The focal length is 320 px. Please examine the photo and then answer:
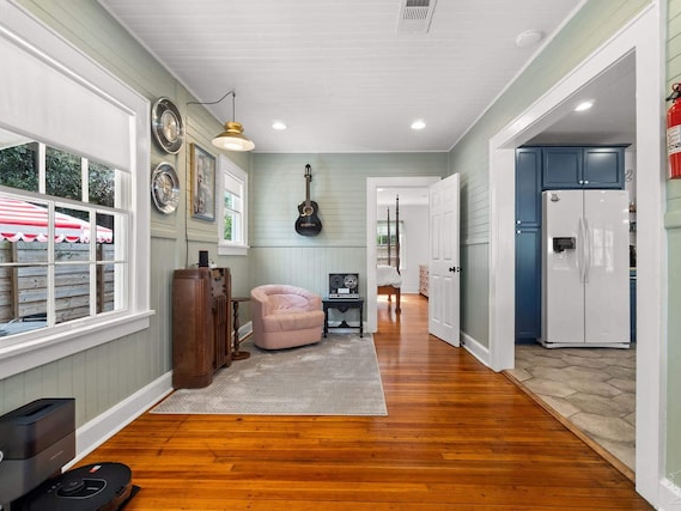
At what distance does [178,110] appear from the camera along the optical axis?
2.78 m

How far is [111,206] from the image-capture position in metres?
2.16

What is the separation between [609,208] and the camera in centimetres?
362

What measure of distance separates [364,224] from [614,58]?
3304 mm

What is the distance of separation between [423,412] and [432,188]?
3036 millimetres

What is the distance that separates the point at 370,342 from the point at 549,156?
3228 mm

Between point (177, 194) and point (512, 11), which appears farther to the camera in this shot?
point (177, 194)

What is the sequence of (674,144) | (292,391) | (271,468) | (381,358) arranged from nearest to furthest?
(674,144), (271,468), (292,391), (381,358)

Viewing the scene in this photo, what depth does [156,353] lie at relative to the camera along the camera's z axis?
2495mm

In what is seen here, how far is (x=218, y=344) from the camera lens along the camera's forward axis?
9.62ft

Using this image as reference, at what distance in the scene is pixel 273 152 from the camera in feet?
15.3

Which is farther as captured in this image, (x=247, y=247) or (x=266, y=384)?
(x=247, y=247)

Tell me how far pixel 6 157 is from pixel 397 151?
402 centimetres

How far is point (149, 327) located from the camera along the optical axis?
240 cm

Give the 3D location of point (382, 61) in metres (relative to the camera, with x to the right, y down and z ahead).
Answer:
(0.33, -1.51, 2.44)

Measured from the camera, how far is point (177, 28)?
2.14 m

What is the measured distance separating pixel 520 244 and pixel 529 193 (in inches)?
25.5

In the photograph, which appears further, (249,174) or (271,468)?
(249,174)

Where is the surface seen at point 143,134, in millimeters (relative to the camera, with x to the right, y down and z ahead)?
(-1411, -869, 2314)

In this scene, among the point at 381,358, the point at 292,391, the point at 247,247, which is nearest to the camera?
the point at 292,391

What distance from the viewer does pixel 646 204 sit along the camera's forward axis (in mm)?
1396

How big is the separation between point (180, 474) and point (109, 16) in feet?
8.97

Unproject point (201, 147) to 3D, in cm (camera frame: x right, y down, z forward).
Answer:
(-138, -107, 319)
